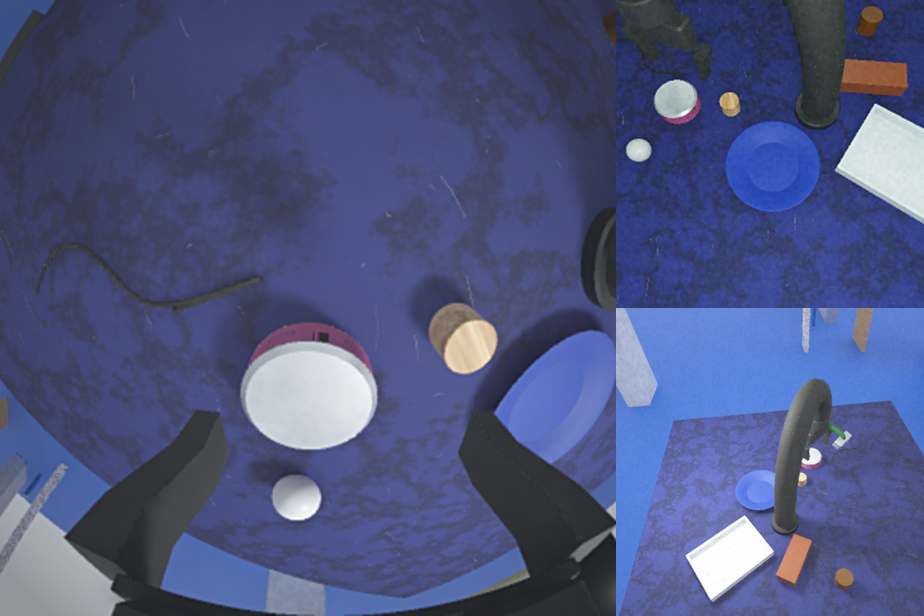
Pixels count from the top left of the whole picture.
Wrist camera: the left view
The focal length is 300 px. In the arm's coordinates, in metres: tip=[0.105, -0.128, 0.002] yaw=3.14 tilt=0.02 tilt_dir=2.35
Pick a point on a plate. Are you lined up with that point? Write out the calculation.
Plate: pixel (562, 395)
Where the gripper would land: (339, 359)
Offset right in the picture ≈ 0.225 m
Offset up in the picture ≈ -0.069 m
Picture right, in the arm's axes = (cos(yaw), sin(yaw)) = (cos(3.14), sin(3.14)) = (-1.000, 0.002)
Picture up, in the arm's axes = (-sin(yaw), cos(yaw)) = (-0.002, -1.000)
Move = offset right × picture right + offset up × picture up = 0.225 × (-1.000, 0.002) + (-0.069) × (-0.002, -1.000) = (-0.225, 0.069) m
New position = tip + move = (0.105, -0.128) + (-0.225, 0.069) = (-0.120, -0.059) m
Length of the move = √((-0.225)² + 0.069²) = 0.235 m
Lined up (within 0.02 m)? 0.235 ≥ 0.02, so no
